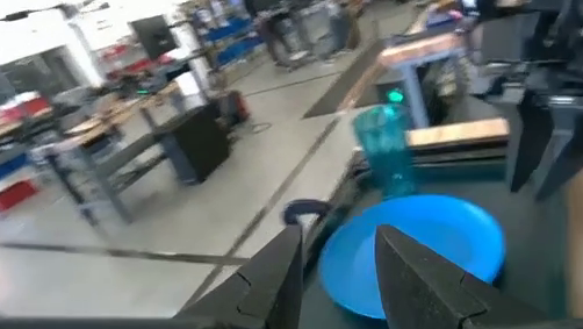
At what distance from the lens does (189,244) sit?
2.64 m

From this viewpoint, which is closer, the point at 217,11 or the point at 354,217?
the point at 354,217

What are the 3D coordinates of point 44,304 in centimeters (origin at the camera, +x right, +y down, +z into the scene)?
(-172.7, 97.7, 265.9)

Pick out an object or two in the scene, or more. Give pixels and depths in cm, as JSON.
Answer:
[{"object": "plate", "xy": [446, 230], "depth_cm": 53.7}]

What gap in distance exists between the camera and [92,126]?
10.858 feet

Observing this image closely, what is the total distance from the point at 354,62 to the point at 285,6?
141.9cm

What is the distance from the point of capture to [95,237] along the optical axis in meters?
3.35

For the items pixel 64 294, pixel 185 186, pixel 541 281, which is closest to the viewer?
pixel 541 281

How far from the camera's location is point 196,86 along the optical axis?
4.51 metres

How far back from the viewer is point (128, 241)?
3045 mm

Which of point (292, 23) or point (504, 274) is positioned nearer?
point (504, 274)

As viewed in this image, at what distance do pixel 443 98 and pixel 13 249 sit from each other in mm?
4282

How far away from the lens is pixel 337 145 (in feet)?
10.26

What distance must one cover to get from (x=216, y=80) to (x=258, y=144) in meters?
1.72

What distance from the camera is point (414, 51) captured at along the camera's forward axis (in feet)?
5.23

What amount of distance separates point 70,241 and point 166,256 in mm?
1464

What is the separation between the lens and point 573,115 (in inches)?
10.61

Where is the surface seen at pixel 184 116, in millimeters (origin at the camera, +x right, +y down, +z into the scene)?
(-971, -431, 3479)
